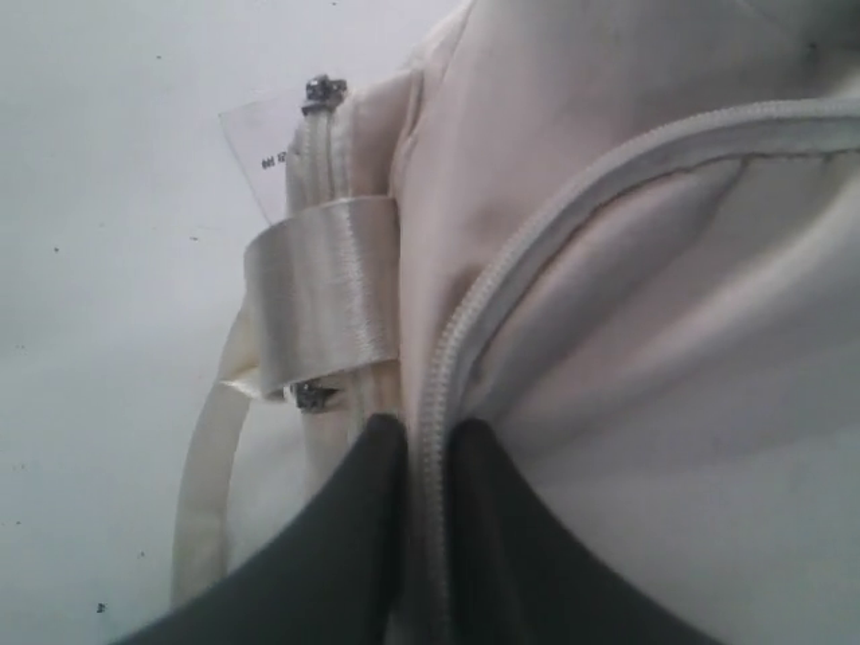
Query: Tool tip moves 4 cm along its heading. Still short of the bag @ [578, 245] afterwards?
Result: No.
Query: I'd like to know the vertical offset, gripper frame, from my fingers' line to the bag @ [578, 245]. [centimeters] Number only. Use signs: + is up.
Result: 3.5
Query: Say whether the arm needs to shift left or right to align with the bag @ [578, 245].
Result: right
